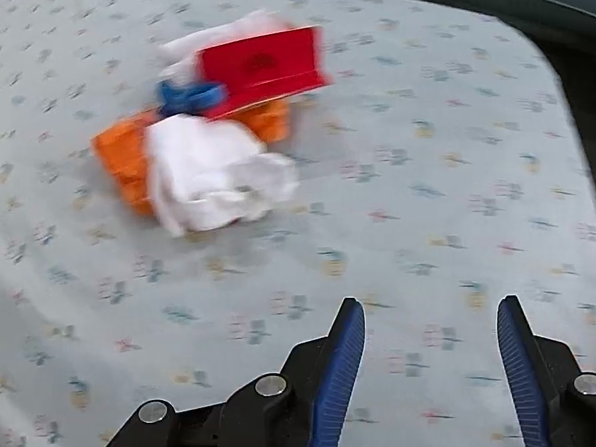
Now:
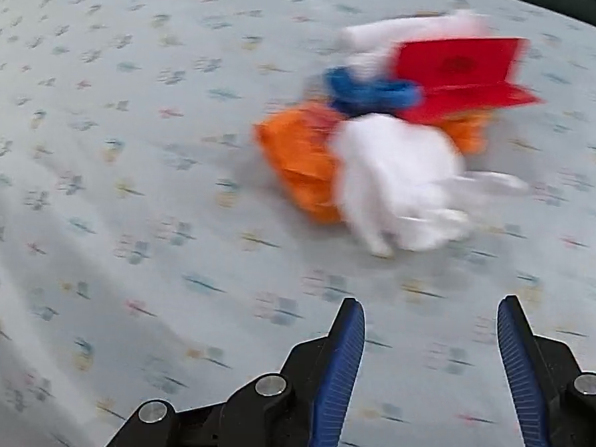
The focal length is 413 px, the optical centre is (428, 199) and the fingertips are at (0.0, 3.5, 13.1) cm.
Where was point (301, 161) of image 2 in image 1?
[130, 165]
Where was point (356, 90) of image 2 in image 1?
[175, 96]
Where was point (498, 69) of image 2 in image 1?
[304, 60]
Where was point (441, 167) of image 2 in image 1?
[232, 155]
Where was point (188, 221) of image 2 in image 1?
[53, 224]
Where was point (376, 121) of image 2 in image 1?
[171, 121]
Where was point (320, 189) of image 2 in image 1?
[139, 185]
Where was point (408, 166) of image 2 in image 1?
[202, 158]
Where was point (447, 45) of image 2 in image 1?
[244, 44]
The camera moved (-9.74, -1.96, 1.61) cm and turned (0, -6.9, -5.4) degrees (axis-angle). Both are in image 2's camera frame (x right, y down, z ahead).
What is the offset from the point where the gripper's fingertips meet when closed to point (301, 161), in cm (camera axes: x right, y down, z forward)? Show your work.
In image 1: (130, 165)
Lens distortion: too large to triangulate
Depth by eye ≈ 22.5 cm
Right of the camera ≈ -7.2 cm
Down from the camera ≈ -2.1 cm
From the fingertips = (right, down, depth) - fingertips = (-7.2, -2.1, 22.5) - (0.0, 3.5, 13.1) = (-7.2, -5.6, 9.4) cm
Between the fingers? no
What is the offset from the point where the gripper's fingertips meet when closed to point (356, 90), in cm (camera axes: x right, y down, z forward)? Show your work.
In image 1: (175, 96)
Lens distortion: too large to triangulate
Depth by eye ≈ 25.5 cm
Right of the camera ≈ -4.6 cm
Down from the camera ≈ -7.0 cm
From the fingertips = (right, down, depth) - fingertips = (-4.6, -7.0, 25.5) - (0.0, 3.5, 13.1) = (-4.6, -10.5, 12.4) cm
Between the fingers? no
